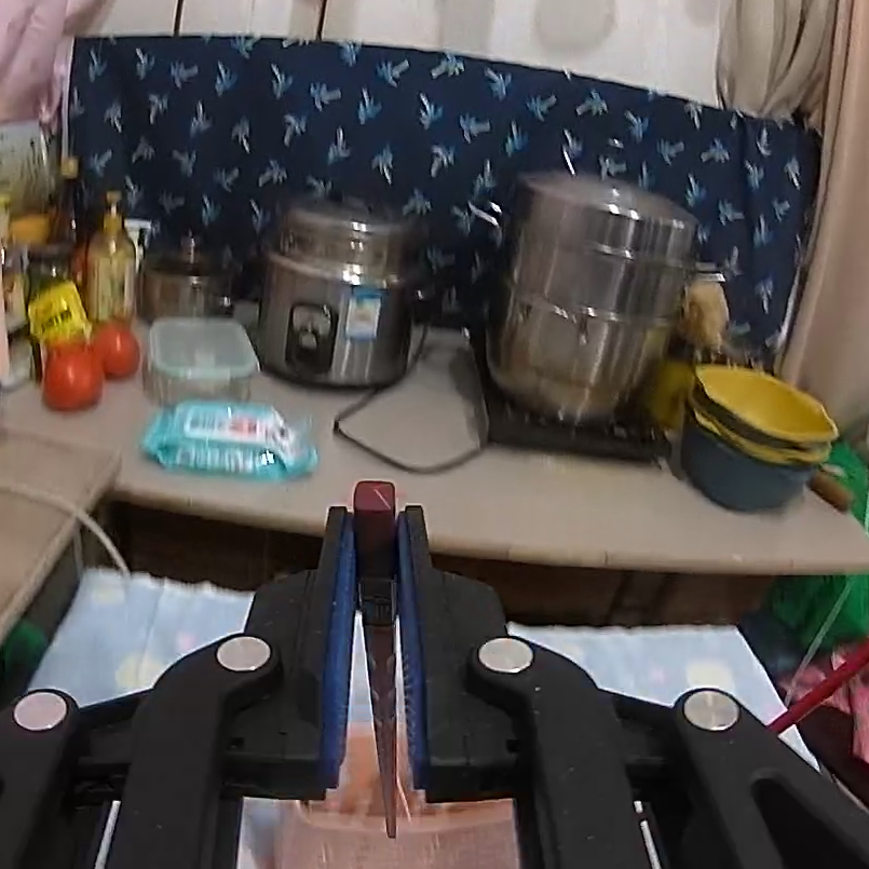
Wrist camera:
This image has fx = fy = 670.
Prompt: In this image, is the rice cooker @ (337, 322) narrower than 20 in? Write 1 for yes and 0 for no.
Response: 1

Prompt: depth of the pink perforated utensil basket @ (375, 867)
Measure in inches. No need to be exact. Digits only.
Response: 11

Prompt: I need the actual distance from the grey counter @ (483, 494) to the rice cooker @ (337, 322), not the on-screen one. Measure in inches. No need to be exact. Digits only.
Response: 13

